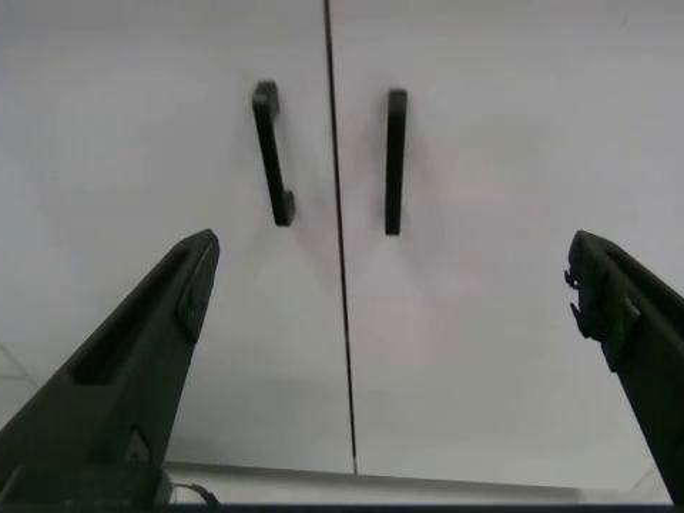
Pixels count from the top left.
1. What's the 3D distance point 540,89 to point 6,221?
~37.7 cm
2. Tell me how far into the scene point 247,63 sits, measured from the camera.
~24.5 cm
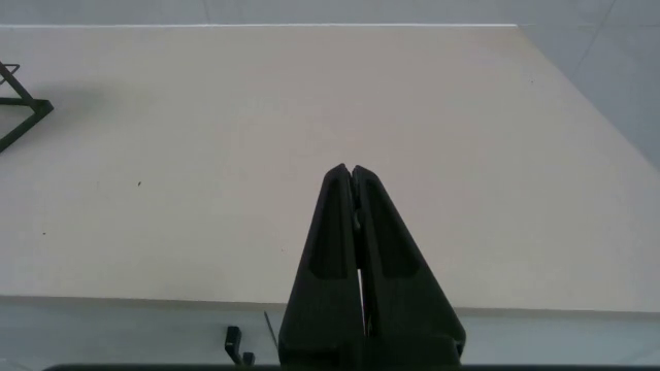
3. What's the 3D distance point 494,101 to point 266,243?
~36.6 cm
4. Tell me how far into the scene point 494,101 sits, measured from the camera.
~46.1 cm
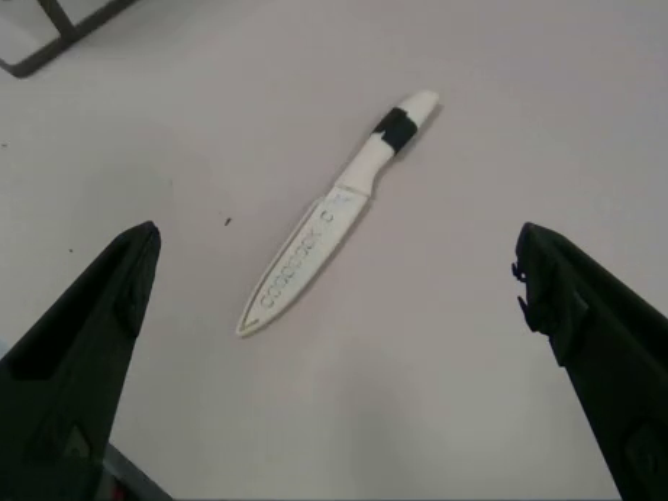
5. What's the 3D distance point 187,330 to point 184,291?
~2.3 cm
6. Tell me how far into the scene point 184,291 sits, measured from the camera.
~26.7 cm
